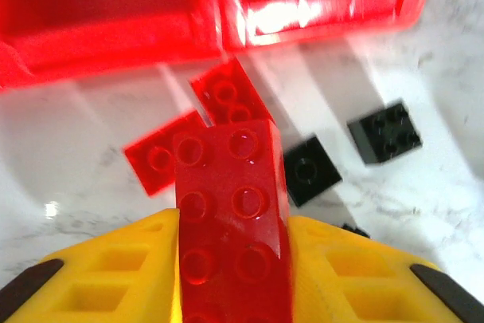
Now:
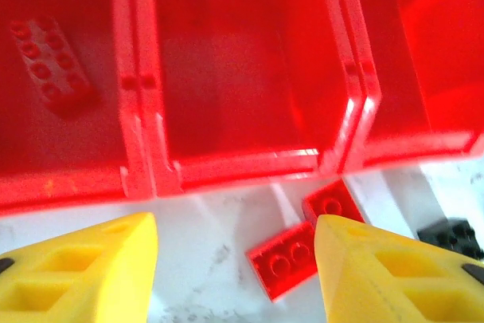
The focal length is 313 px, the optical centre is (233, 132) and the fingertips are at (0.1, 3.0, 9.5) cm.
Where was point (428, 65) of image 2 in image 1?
out of view
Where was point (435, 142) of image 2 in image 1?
[357, 1]
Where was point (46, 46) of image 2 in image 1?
out of view
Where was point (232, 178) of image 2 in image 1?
[91, 57]
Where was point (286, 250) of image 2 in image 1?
[168, 142]
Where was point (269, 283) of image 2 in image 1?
[146, 178]
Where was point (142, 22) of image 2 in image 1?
out of view
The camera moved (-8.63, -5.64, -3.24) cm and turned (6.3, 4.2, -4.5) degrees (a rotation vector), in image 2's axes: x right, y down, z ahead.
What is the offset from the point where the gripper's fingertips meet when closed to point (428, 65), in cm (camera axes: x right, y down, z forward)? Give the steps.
Same point in image 1: out of view, so can't triangulate
Estimated depth ≈ 26.2 cm
Right of the camera ≈ 16.5 cm
Down from the camera ≈ -5.7 cm
From the fingertips = (right, down, depth) − fingertips = (16.5, -5.7, 26.2) − (0.1, 3.0, 9.5) = (16.4, -8.7, 16.7) cm
Between the fingers? no
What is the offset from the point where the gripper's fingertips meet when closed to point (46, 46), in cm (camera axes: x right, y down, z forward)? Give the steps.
Same point in image 1: out of view, so can't triangulate
Estimated depth ≈ 21.0 cm
Right of the camera ≈ -12.7 cm
Down from the camera ≈ -5.8 cm
From the fingertips = (right, down, depth) − fingertips = (-12.7, -5.8, 21.0) − (0.1, 3.0, 9.5) = (-12.8, -8.8, 11.5) cm
Between the fingers? no
